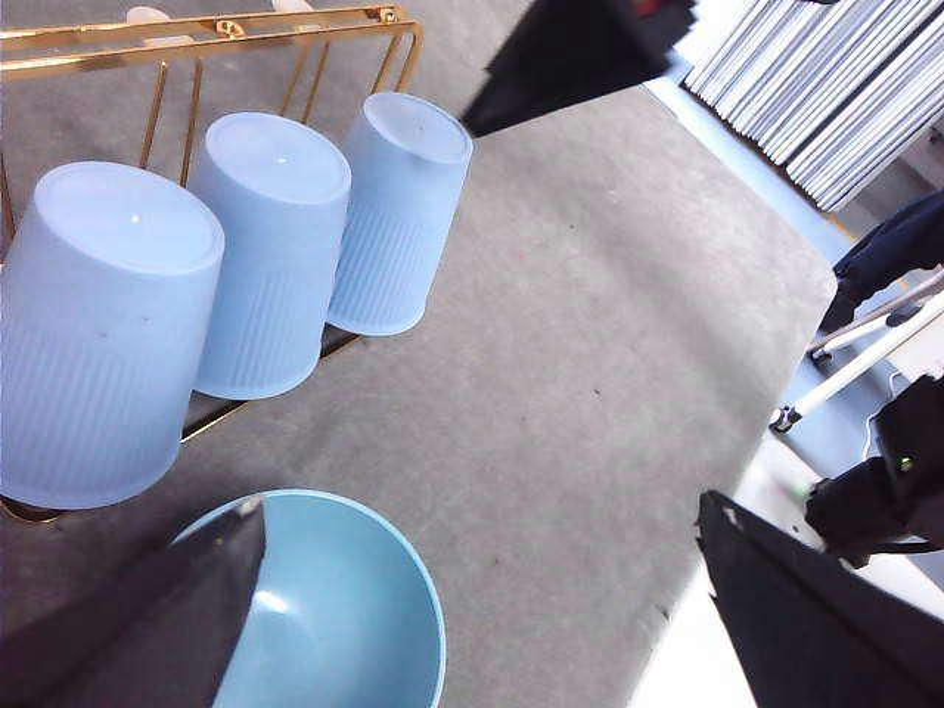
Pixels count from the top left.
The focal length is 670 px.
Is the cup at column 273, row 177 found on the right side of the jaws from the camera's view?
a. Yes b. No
b
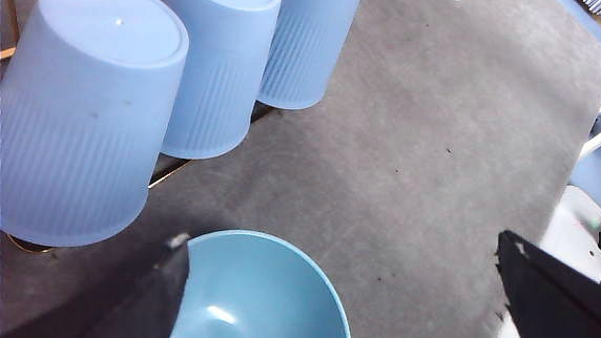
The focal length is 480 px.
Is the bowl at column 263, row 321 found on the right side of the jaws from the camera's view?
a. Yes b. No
b
